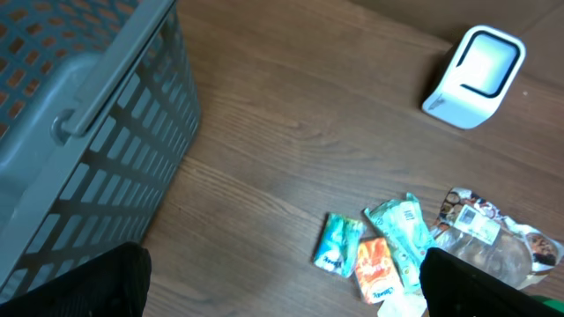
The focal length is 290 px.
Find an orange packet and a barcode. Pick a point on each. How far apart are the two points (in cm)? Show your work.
Orange packet: pixel (374, 269), depth ≈ 38.0 cm
Barcode: pixel (467, 217), depth ≈ 40.3 cm
Difference across the image ≈ 15.4 cm
Depth difference = 40.3 - 38.0 = 2.3 cm
Total distance = √(difference across the image² + depth difference²) = √(15.4² + 2.3²) = 15.6 cm
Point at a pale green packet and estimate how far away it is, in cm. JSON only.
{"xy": [397, 218], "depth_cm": 40.3}
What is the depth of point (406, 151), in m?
0.453
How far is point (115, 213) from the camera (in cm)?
26.7
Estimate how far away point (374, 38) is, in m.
0.502
